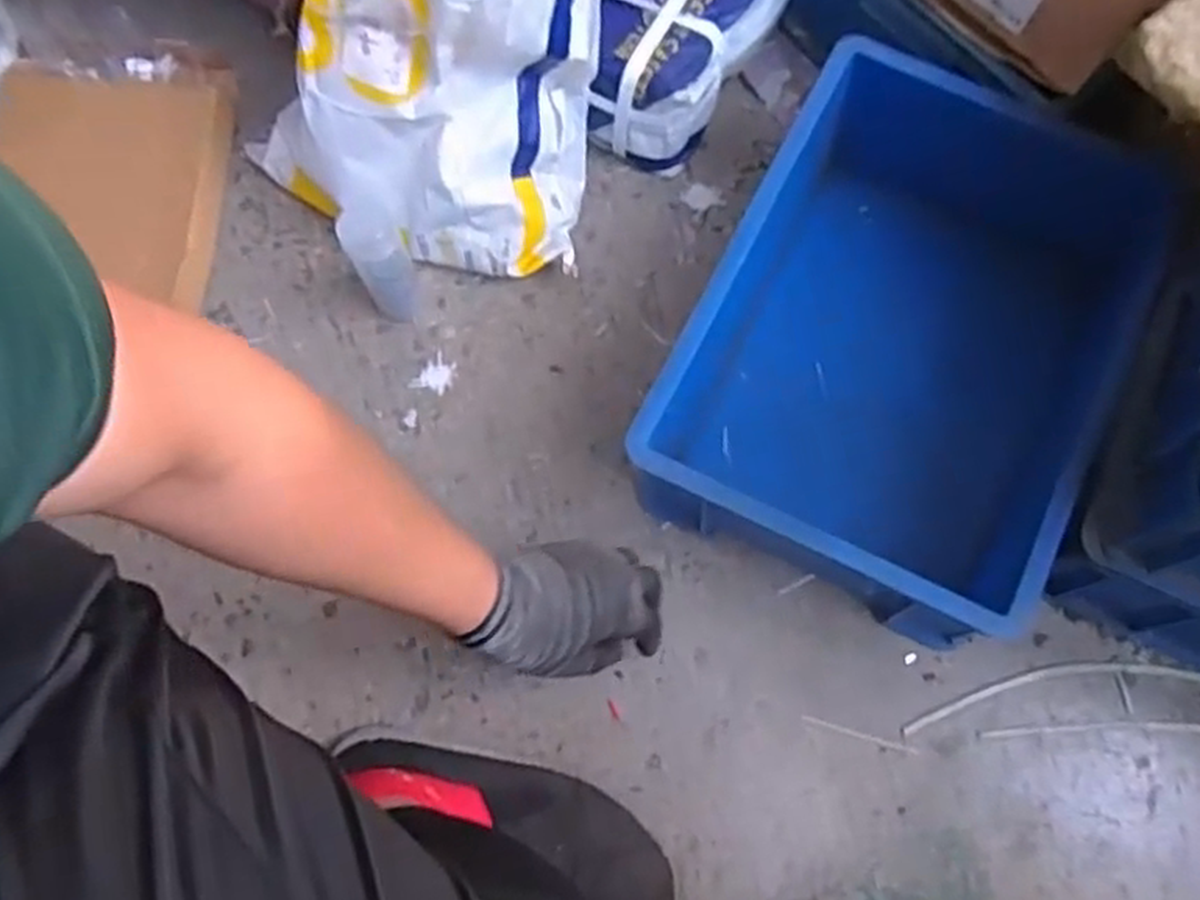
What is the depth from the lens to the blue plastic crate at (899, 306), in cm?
74.1
